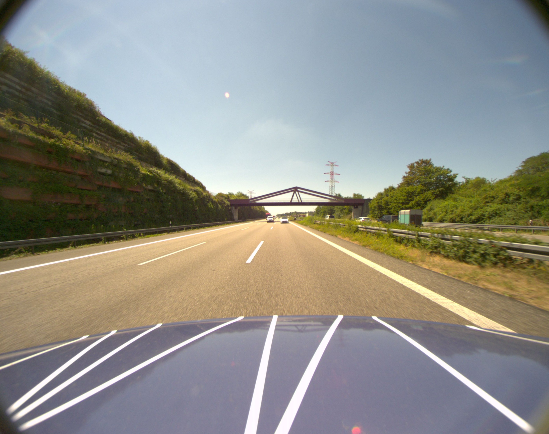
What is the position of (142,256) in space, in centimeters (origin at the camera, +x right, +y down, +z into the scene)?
(-620, 172, 898)

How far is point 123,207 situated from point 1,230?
9.18 meters

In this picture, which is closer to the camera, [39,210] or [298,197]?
[39,210]

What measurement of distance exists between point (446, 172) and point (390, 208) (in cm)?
1282

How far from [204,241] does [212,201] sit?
3377 cm

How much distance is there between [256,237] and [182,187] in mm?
22162

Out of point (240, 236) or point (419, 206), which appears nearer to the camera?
point (240, 236)

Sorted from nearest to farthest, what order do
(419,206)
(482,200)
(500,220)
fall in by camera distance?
(500,220) → (482,200) → (419,206)

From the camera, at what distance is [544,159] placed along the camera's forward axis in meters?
19.2

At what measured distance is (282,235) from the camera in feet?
54.0

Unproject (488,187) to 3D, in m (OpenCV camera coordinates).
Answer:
(36.39, -5.43, 32.86)

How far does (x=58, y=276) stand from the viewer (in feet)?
19.8

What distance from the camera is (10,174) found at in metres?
11.3

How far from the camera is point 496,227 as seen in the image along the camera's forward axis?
21955 mm

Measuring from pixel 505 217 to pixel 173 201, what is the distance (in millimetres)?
43279

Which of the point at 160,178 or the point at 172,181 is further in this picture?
the point at 172,181

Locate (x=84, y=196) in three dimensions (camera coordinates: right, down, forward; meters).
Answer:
(-15.14, -1.75, 15.26)

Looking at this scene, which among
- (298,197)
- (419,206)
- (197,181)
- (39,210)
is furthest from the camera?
(298,197)

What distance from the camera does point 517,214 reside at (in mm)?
22981

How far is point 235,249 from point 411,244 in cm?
811

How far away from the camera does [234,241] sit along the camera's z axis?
13768 mm

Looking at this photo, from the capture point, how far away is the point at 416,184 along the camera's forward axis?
1792 inches

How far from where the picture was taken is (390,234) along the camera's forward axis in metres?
9.45
